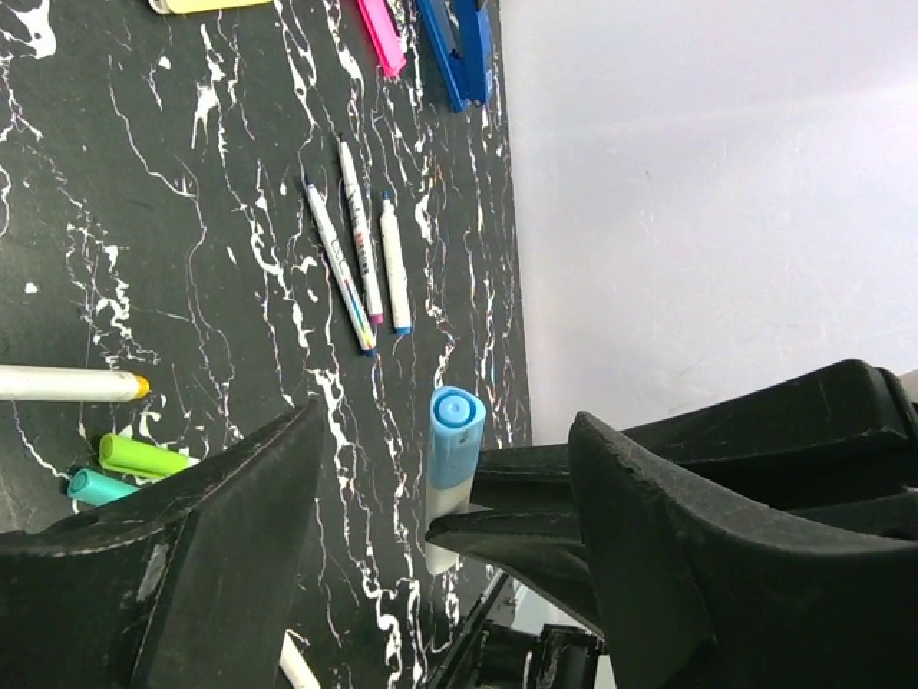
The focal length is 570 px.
**A guess about which side of the green cap at (x=125, y=455) the blue cap at (x=456, y=412) is on turned out incorrect. Which side was guessed, right or left?**
left

**Which way should I push the blue cap at (x=456, y=412) to get it farther from the green cap at (x=125, y=455): left or right, from the camera's view?**
right

